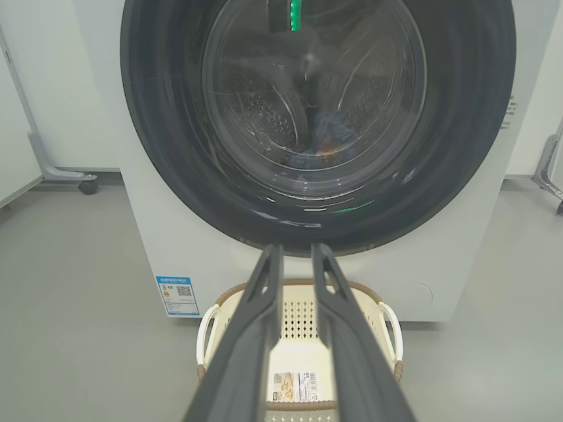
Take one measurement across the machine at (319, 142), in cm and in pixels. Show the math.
True span ≈ 59.2 cm
Endpoints: (112, 142), (514, 142)
Apparent span = 514 − 112 = 402 px
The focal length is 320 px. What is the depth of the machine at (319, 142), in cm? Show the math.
Distance from the camera = focal length × true span ÷ apparent span = 320 × 59.2 ÷ 402 = 47.1 cm
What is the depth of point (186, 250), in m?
0.566
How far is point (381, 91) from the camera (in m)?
0.452
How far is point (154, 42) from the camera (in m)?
0.385
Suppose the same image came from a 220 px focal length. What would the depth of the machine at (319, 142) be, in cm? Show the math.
Distance from the camera = focal length × true span ÷ apparent span = 220 × 59.2 ÷ 402 = 32.4 cm
